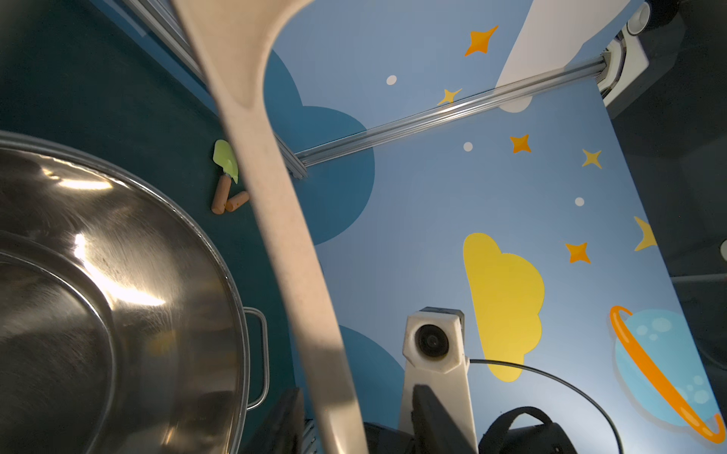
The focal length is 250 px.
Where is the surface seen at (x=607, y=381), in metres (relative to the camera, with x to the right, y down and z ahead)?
(0.515, 0.290, 0.528)

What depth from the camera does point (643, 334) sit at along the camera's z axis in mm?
529

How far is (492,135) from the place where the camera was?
656mm

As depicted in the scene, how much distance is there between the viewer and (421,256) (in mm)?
644

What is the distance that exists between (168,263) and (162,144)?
250 mm

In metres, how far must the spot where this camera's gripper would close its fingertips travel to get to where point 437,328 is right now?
0.084

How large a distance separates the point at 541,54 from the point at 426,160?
323 mm

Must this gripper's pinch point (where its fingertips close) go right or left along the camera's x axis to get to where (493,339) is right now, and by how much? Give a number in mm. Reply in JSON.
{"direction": "right", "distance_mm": 303}

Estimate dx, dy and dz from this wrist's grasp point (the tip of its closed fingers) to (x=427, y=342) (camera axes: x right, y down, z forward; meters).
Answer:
(0.042, 0.015, 0.067)

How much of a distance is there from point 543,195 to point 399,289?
1.337 ft

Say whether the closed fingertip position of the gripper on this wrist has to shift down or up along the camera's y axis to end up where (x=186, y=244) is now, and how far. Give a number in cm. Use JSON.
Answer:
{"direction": "up", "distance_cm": 4.1}

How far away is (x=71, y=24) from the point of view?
0.301m

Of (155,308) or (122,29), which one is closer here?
(155,308)

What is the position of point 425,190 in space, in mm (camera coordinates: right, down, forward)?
(170, -106, 671)

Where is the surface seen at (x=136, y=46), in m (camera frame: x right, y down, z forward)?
(-0.335, -0.263, 0.381)

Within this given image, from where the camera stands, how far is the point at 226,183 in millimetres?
496

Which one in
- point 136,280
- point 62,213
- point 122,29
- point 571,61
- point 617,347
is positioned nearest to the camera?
point 62,213

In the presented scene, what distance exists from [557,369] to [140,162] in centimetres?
84.3

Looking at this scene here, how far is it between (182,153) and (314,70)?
0.298 m

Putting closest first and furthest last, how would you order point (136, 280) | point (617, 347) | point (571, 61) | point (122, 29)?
1. point (136, 280)
2. point (122, 29)
3. point (617, 347)
4. point (571, 61)

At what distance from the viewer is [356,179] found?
2.346 feet

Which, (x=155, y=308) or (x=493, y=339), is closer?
(x=155, y=308)

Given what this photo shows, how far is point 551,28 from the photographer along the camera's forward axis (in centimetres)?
52.4

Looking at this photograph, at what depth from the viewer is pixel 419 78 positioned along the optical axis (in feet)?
1.937

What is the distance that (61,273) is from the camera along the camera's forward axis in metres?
0.230

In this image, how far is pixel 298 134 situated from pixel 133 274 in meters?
0.547
